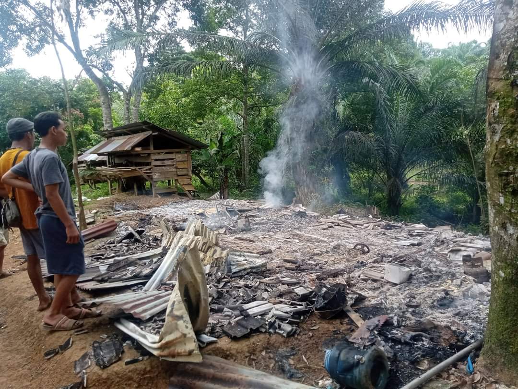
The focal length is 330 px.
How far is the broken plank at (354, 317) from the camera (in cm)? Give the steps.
Endpoints: (346, 306), (361, 325)
Physical span ≈ 25.6 cm
Span in pixels = √((361 - 346)² + (325 - 306)²) = 24 px
Depth = focal length × physical span / span in pixels = 330 × 25.6 / 24 = 352.0 cm
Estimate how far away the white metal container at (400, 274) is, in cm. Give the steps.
Endpoints: (383, 271), (412, 271)
Physical span ≈ 38.4 cm
Span in pixels = 412 - 383 = 29 px
Depth = focal length × physical span / span in pixels = 330 × 38.4 / 29 = 437.0 cm
